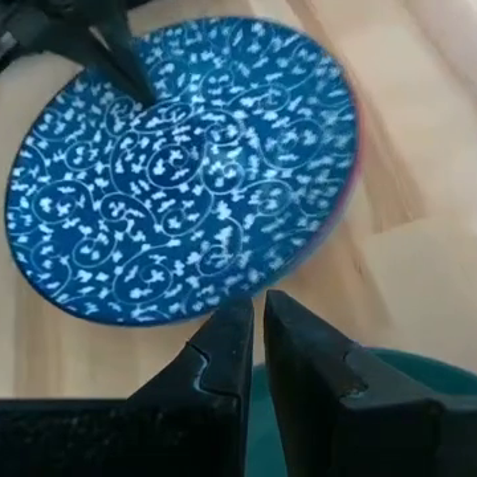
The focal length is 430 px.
For the fingertips to be even with the blue-patterned plate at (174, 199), the arm must advance 0.14 meters.
With respect to the gripper tips, the lateral displacement of the blue-patterned plate is 0.04 meters to the left.
